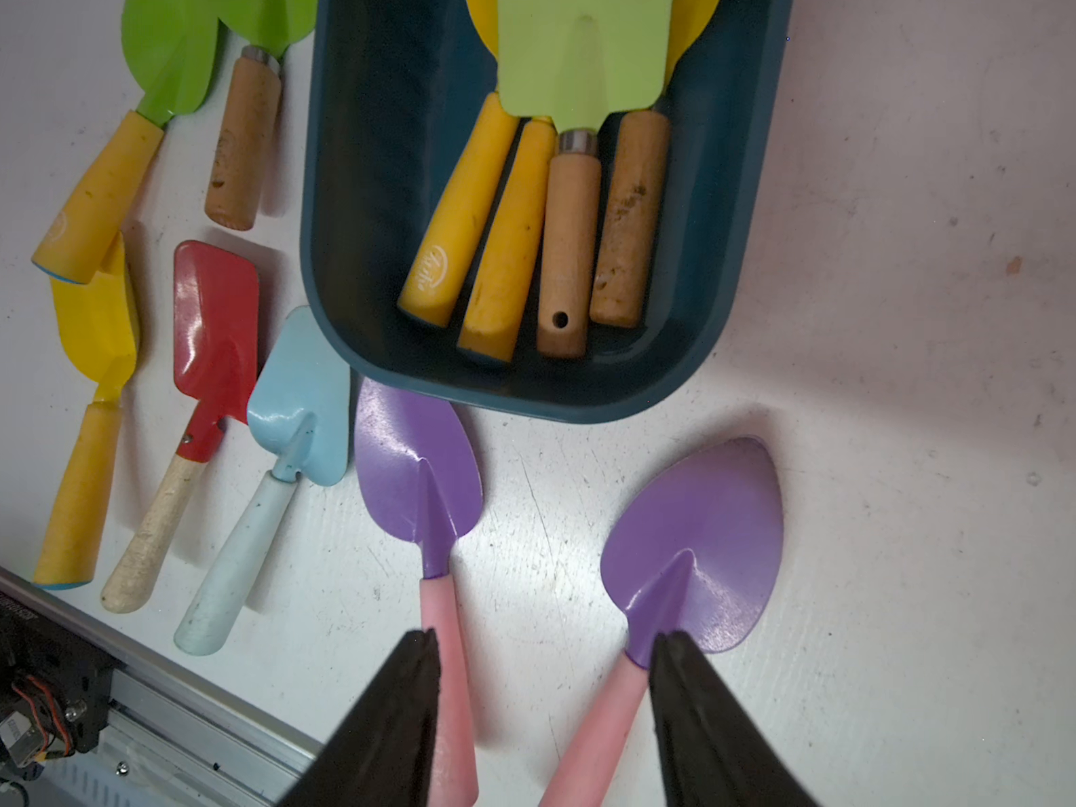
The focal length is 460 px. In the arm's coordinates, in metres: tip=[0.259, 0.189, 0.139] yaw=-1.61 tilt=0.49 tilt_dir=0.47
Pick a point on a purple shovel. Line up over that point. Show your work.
Purple shovel: pixel (692, 550)
Going straight down, the gripper lands at: (625, 504)
Offset right in the image ≈ 0.031 m
Offset up in the image ≈ -0.018 m
Image right, in the arm's axes = (cos(yaw), sin(yaw)) = (cos(-1.61), sin(-1.61)) = (-0.039, -0.999)
Image up, in the arm's axes = (-sin(yaw), cos(yaw)) = (0.999, -0.039)
Move = offset right · image right + offset up · image up = 0.031 · (-0.039, -0.999) + (-0.018) · (0.999, -0.039) = (-0.019, -0.030) m
New position = tip + move = (0.259, 0.189) + (-0.019, -0.030) = (0.240, 0.159) m
Distance to move = √((-0.019)² + (-0.030)²) = 0.036 m
Lined up to begin with (within 0.02 m)? 0.036 ≥ 0.02, so no
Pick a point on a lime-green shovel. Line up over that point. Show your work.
Lime-green shovel: pixel (167, 22)
Going straight down, the gripper lands at: (625, 504)
Offset right in the image ≈ -0.265 m
Offset up in the image ≈ 0.246 m
Image right, in the arm's axes = (cos(yaw), sin(yaw)) = (cos(-1.61), sin(-1.61)) = (-0.039, -0.999)
Image up, in the arm's axes = (-sin(yaw), cos(yaw)) = (0.999, -0.039)
Move = offset right · image right + offset up · image up = -0.265 · (-0.039, -0.999) + 0.246 · (0.999, -0.039) = (0.256, 0.255) m
New position = tip + move = (0.259, 0.189) + (0.256, 0.255) = (0.515, 0.444) m
Distance to move = √(0.256² + 0.255²) = 0.361 m
Lined up to begin with (within 0.02 m)? 0.361 ≥ 0.02, so no
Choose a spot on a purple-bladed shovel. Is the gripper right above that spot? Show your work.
Purple-bladed shovel: pixel (416, 463)
Going straight down, the gripper lands at: (625, 504)
Offset right in the image ≈ -0.113 m
Offset up in the image ≈ 0.012 m
Image right, in the arm's axes = (cos(yaw), sin(yaw)) = (cos(-1.61), sin(-1.61)) = (-0.039, -0.999)
Image up, in the arm's axes = (-sin(yaw), cos(yaw)) = (0.999, -0.039)
Move = offset right · image right + offset up · image up = -0.113 · (-0.039, -0.999) + 0.012 · (0.999, -0.039) = (0.016, 0.112) m
New position = tip + move = (0.259, 0.189) + (0.016, 0.112) = (0.275, 0.301) m
Distance to move = √(0.016² + 0.112²) = 0.113 m
Lined up (within 0.02 m)? 0.113 ≥ 0.02, so no
